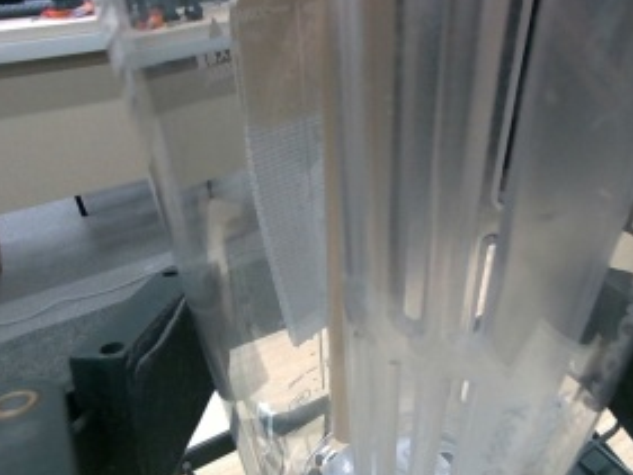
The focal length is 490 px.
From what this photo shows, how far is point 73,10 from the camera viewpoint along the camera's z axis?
1353 mm

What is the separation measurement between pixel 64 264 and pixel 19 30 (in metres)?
0.800

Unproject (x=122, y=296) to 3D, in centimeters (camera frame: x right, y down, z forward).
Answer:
(-58.7, 18.0, 154.6)

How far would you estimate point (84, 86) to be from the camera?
1.296 meters

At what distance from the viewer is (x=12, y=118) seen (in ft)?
4.163

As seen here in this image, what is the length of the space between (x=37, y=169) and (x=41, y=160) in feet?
0.092

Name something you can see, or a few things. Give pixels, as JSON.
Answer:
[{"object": "clear ribbed container", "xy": [424, 251]}]

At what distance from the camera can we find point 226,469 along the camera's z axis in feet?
0.900

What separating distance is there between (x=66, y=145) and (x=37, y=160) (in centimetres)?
8.2

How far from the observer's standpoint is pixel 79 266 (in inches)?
67.22

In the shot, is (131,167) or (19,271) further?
(19,271)

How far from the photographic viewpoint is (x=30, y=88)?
125.0 centimetres

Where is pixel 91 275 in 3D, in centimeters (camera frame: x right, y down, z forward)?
(-72.8, 12.6, 165.7)

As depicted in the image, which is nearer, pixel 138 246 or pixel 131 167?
pixel 131 167

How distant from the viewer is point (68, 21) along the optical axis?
1.228m

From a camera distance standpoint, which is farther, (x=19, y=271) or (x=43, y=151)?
(x=19, y=271)

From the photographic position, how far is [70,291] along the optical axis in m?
1.583

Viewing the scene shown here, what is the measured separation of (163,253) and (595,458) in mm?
1656
